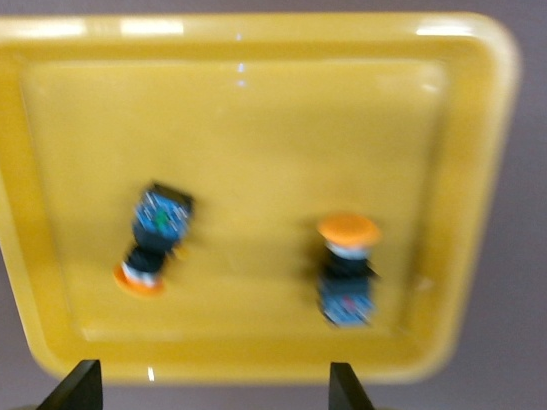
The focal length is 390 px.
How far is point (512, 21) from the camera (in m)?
0.245
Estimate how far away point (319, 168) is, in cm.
28.3
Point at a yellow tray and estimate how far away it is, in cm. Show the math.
Location: (253, 138)
Edges: (236, 15), (239, 383)
Size in the image = sqrt((239 - 236)^2 + (383 - 15)^2) = 368 px
Physical size: about 26.7 cm
Distance = focal length * physical size / size in the image = 390 * 26.7 / 368 = 28.3 cm
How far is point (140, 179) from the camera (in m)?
0.286
